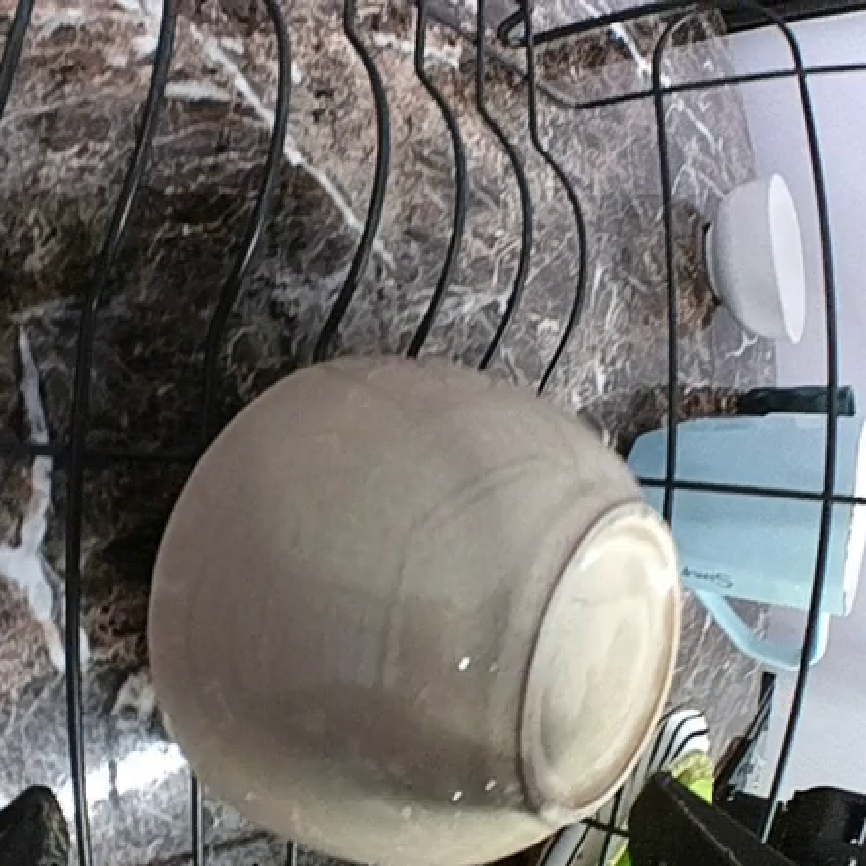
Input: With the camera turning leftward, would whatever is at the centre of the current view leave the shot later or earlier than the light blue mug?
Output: later
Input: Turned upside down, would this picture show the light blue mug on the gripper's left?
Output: yes
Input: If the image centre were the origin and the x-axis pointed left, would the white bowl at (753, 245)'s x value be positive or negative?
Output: negative
